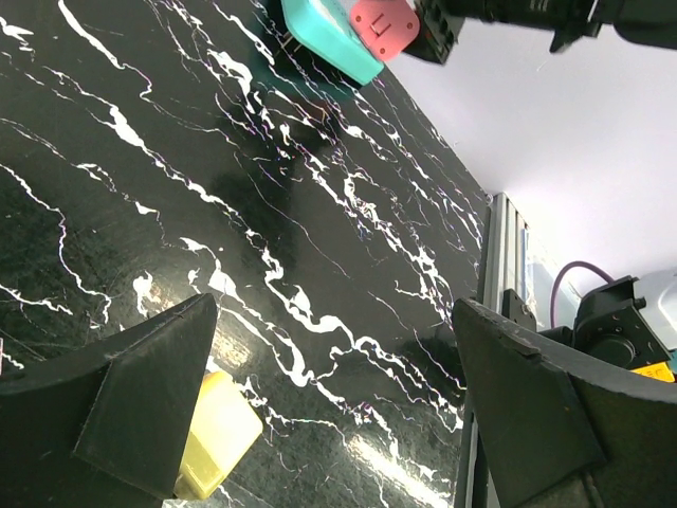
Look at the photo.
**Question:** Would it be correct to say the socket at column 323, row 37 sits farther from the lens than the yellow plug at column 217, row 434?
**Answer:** yes

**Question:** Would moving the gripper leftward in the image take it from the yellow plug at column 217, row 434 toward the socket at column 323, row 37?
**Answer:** no

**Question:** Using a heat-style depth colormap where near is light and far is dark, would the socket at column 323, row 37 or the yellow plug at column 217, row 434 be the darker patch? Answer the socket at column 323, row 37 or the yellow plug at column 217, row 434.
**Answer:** the socket

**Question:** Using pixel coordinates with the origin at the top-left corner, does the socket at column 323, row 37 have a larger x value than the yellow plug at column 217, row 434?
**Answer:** yes

